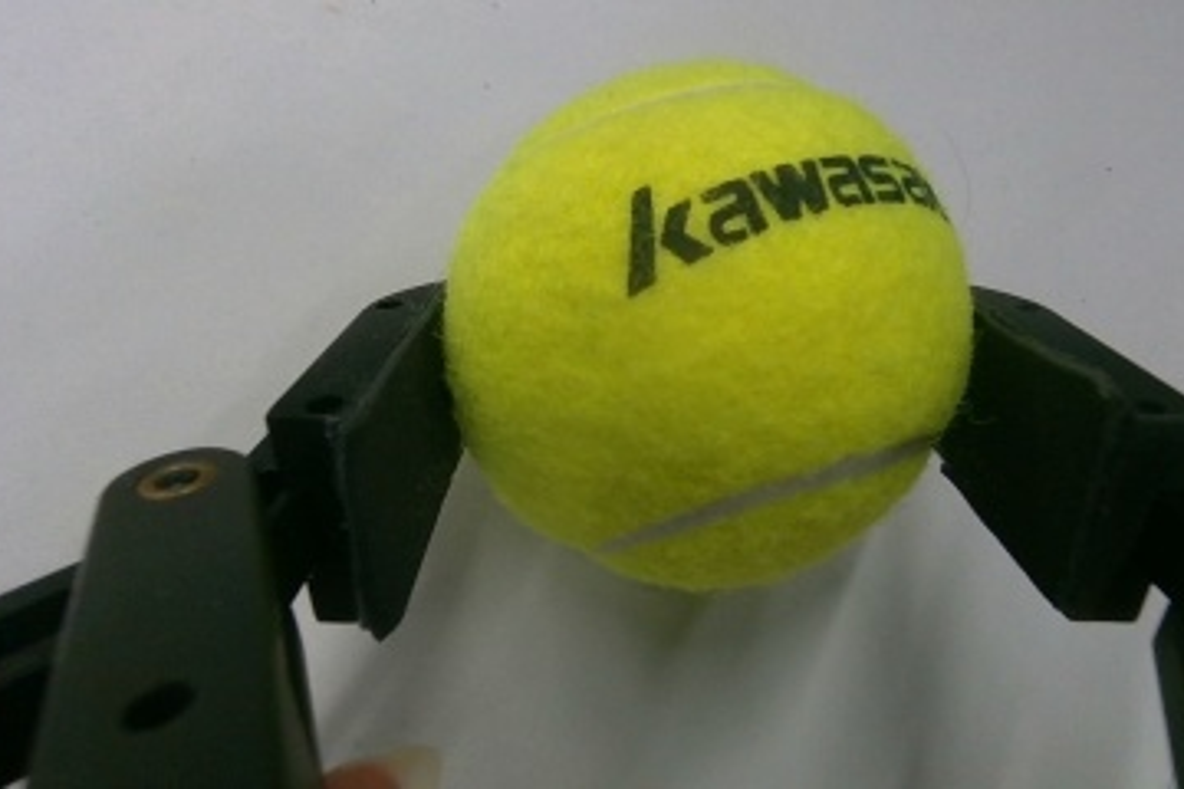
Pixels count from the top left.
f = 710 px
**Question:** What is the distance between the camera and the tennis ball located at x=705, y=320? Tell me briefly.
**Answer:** The tennis ball located at x=705, y=320 appears at a camera distance of 6.7 centimeters.

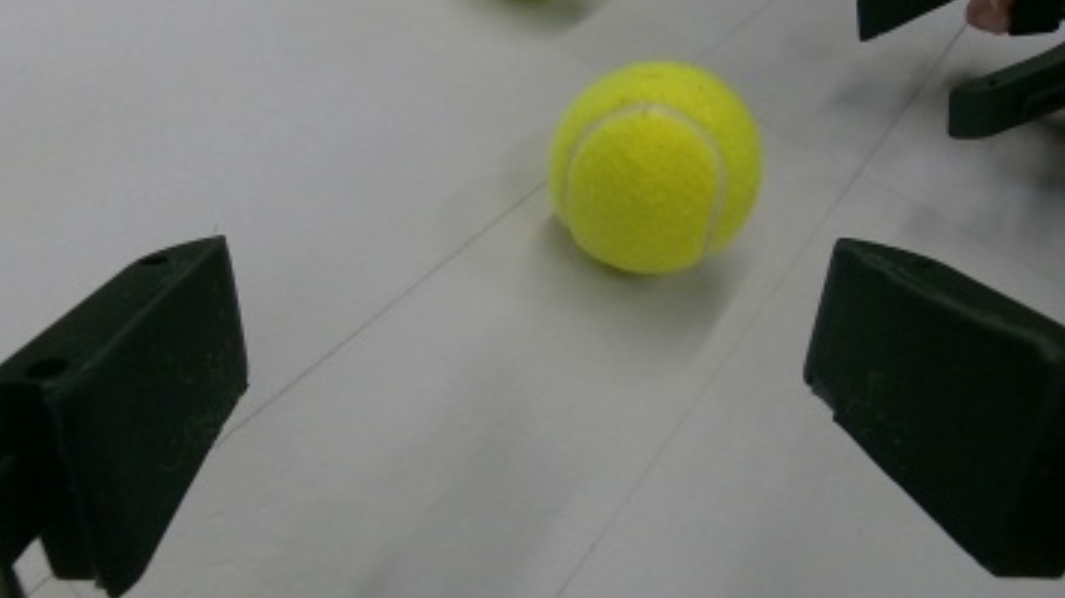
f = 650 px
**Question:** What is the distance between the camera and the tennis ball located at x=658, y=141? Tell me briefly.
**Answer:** The tennis ball located at x=658, y=141 appears at a camera distance of 17.8 centimeters.

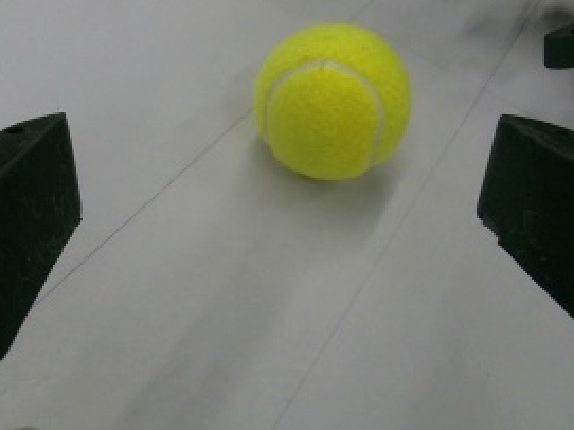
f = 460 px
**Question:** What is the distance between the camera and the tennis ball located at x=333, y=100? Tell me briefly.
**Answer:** The tennis ball located at x=333, y=100 appears at a camera distance of 16.9 centimeters.

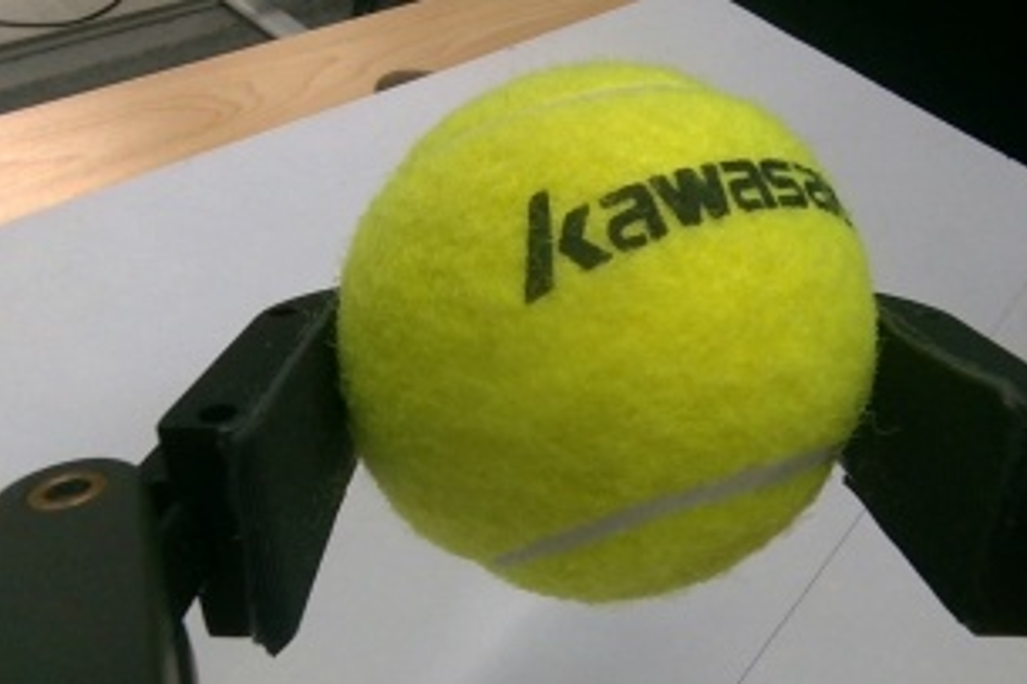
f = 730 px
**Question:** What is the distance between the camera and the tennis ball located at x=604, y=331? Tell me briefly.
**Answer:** The tennis ball located at x=604, y=331 appears at a camera distance of 7.4 centimeters.

